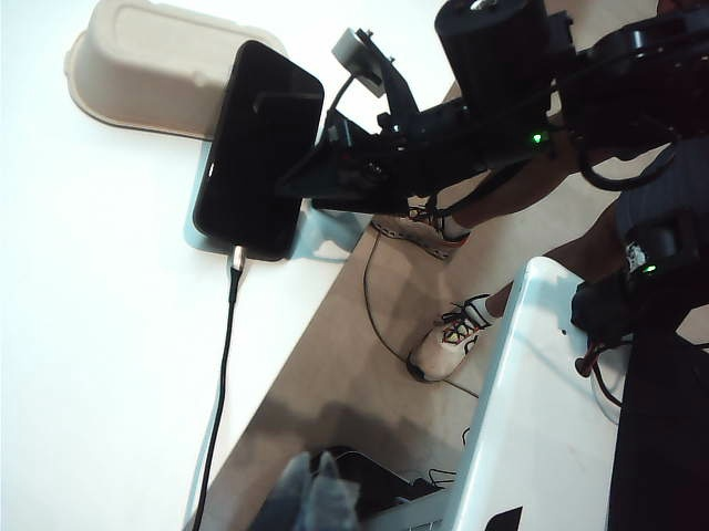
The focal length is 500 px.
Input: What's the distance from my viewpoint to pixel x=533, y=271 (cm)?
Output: Roughly 52.5 centimeters.
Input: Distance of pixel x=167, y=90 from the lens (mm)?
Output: I'd estimate 397 millimeters.
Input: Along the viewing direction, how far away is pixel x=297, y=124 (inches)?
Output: Somewhere near 16.7 inches.
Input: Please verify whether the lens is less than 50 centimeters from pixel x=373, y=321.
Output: Nope.
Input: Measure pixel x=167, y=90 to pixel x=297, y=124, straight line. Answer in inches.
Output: About 4.1 inches apart.
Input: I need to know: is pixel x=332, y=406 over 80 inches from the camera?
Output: Nope.
